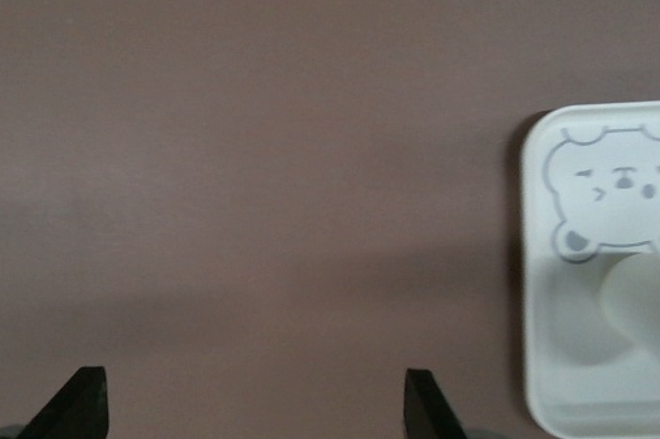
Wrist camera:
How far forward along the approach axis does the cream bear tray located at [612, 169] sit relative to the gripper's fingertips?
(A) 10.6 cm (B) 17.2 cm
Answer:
(B)
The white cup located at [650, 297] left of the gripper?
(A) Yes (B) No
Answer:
(B)
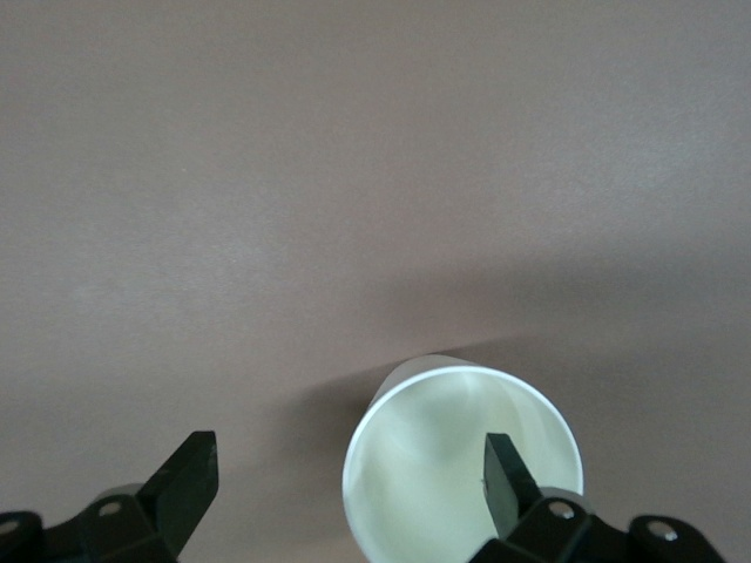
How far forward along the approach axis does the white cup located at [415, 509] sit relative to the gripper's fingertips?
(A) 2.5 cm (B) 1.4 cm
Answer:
(A)
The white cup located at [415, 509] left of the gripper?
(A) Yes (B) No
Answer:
(B)
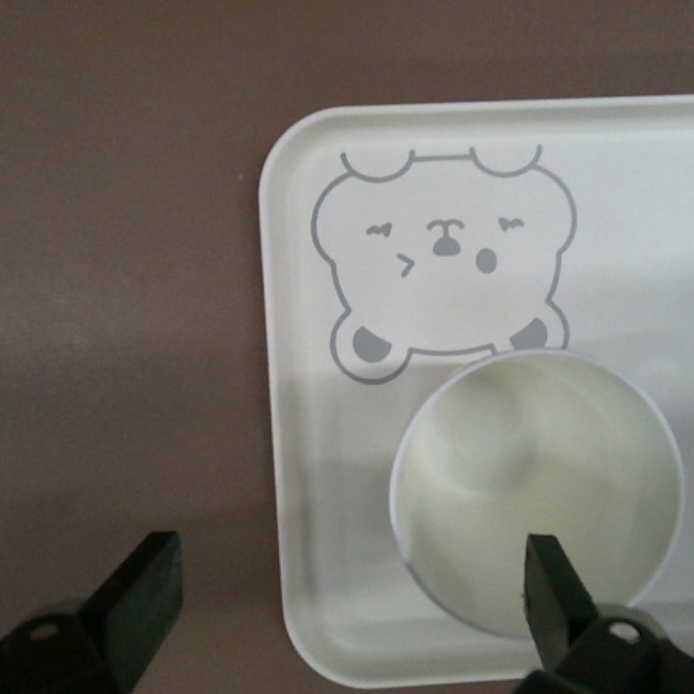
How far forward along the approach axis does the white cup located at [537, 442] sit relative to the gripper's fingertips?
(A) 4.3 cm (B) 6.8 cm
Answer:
(B)
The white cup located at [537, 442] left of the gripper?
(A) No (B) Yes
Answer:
(A)
